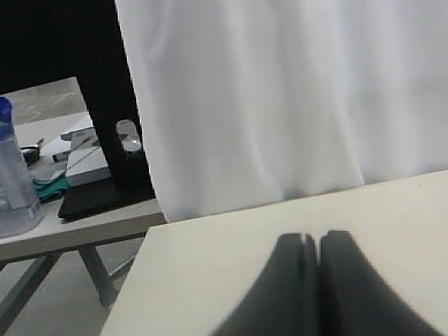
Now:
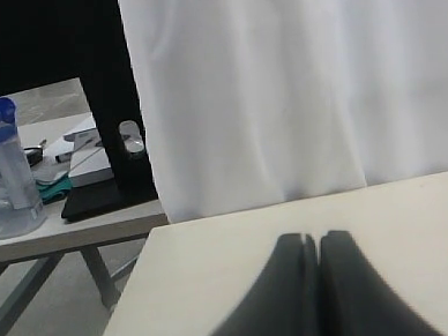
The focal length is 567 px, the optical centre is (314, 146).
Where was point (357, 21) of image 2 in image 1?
[354, 20]
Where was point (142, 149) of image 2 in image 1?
[139, 148]
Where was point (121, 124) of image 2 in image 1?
[118, 123]
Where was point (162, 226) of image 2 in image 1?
[159, 226]
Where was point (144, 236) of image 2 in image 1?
[142, 235]
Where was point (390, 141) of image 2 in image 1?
[388, 140]
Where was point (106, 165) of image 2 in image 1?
[104, 164]
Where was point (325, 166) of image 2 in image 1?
[322, 165]
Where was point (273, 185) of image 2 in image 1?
[270, 184]
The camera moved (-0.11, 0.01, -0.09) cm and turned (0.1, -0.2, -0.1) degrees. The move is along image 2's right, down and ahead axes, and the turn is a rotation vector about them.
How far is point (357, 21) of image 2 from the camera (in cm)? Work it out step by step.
Same point in image 1: (354, 20)
Lens distortion: small
Without the rotation = (354, 20) rotated by (-0.1, 0.2, 0.1) degrees = (356, 21)
Disparity in x = 356 - 357 = -1 px, too small to triangulate
Depth ~ 66.2 cm
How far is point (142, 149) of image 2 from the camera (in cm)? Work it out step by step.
Same point in image 1: (139, 148)
Lens distortion: small
Without the rotation = (139, 148) rotated by (-0.1, 0.2, 0.1) degrees = (141, 149)
Disparity in x = 141 - 142 = -1 px, too small to triangulate
Depth ~ 78.6 cm
